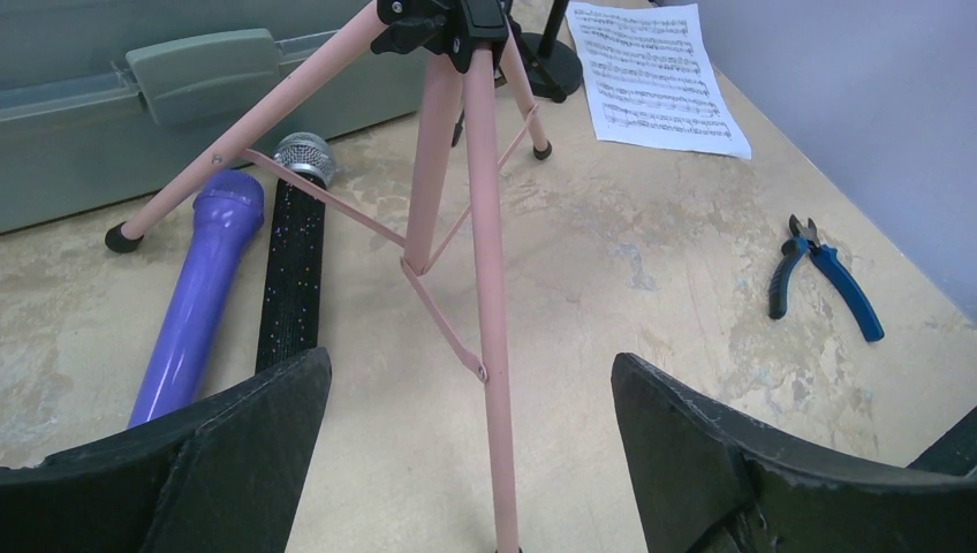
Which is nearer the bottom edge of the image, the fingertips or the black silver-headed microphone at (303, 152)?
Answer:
the fingertips
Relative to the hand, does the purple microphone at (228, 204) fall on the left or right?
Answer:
left
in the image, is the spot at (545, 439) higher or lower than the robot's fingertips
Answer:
lower
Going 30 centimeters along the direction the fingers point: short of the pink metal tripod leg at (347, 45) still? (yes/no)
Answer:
no
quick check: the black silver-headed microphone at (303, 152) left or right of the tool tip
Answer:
left
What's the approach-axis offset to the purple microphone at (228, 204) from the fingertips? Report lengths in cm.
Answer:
20.6
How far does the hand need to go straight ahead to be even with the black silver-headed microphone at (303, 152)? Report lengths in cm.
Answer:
26.6
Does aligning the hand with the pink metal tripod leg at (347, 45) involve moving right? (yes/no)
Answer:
no
